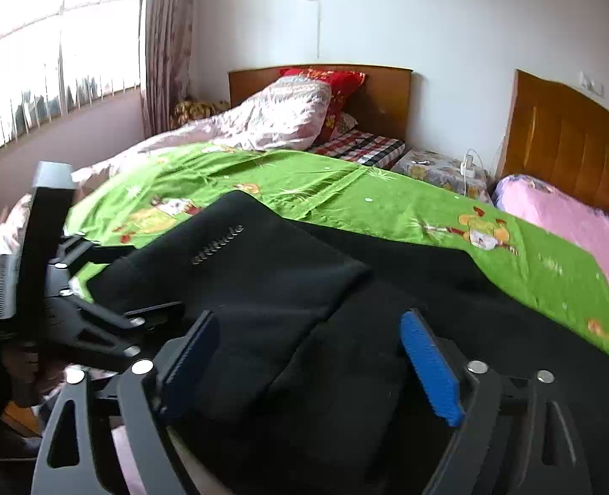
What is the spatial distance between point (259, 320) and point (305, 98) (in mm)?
1313

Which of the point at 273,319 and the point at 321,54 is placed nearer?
the point at 273,319

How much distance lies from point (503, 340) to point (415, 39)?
1.626 metres

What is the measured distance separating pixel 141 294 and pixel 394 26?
1.739m

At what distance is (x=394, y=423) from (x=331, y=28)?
190.8 centimetres

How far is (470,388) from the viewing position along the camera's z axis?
6.2cm

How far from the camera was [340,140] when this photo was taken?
4.358 feet

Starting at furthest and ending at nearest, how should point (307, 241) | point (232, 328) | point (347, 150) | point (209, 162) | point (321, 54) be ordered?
point (321, 54), point (347, 150), point (209, 162), point (307, 241), point (232, 328)

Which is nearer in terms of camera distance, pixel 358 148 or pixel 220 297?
pixel 220 297

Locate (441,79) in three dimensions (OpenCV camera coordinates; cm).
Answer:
(77.5, -96.2, 112.2)

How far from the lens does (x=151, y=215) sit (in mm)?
378

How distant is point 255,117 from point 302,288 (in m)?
1.391

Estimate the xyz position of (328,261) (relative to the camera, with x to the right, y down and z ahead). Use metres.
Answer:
(0.019, 0.011, 0.212)

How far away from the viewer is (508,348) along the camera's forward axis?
0.537 ft

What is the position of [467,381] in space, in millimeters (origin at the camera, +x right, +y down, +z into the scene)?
(51, 43, 64)

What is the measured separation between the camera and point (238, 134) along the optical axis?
4.084 ft

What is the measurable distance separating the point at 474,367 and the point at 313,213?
1.041 ft

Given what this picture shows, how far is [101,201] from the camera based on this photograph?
17.23 inches

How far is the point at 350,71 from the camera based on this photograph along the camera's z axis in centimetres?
134.8

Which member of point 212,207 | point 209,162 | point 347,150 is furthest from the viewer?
point 347,150

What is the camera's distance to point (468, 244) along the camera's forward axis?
316 millimetres

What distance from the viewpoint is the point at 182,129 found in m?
1.258

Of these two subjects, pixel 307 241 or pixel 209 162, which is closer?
pixel 307 241
